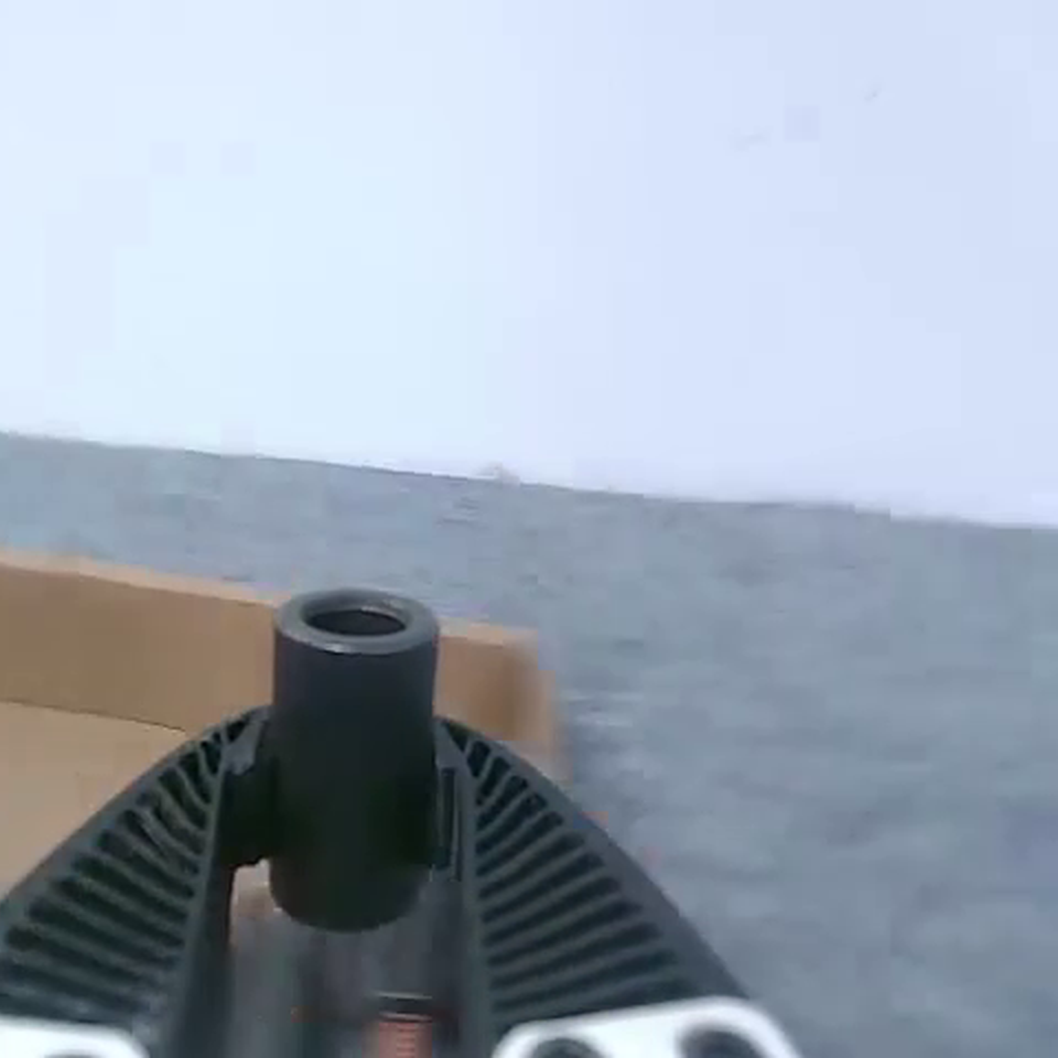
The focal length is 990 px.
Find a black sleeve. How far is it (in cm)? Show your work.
Position in the image: (353, 739)
Edge pixels: (274, 759), (434, 761)
Size in pixels = √((434 − 274)² + (761 − 759)²) = 160 px
Real size ≈ 1.8 cm
Distance = focal length × real size ÷ size in pixels = 990 × 1.8 ÷ 160 = 11.1 cm
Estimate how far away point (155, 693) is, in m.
0.229
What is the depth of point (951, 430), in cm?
33.1
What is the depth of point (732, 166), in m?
0.294
